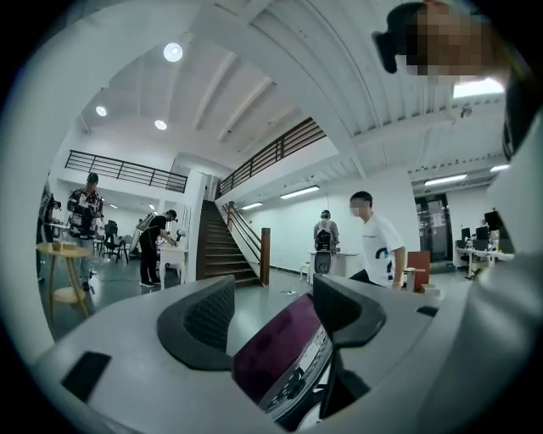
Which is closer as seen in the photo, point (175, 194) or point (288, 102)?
point (288, 102)

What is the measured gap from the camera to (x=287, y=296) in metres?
2.076

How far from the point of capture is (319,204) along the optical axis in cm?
335.6

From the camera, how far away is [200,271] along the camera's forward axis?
176.5cm

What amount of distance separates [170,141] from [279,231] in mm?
6657

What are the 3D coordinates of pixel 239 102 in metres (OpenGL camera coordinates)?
(-1.451, 4.694, -4.166)

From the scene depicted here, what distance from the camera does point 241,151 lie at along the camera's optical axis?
7053mm

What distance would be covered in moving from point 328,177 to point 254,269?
2934 millimetres

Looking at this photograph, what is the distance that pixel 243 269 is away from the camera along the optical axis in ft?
9.348

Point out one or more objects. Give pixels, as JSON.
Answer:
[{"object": "maroon lid", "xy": [281, 352]}]

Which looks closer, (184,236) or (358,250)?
(184,236)

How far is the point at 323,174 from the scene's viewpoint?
293.0 centimetres

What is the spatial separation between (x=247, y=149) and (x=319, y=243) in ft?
22.030

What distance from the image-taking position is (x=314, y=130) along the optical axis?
96.53 inches

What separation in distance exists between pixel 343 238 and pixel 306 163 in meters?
1.891

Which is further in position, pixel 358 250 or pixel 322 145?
pixel 358 250

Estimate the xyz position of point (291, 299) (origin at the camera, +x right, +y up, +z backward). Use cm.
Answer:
(28.5, -144.9, -194.2)

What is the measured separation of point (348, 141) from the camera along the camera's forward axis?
1540 mm
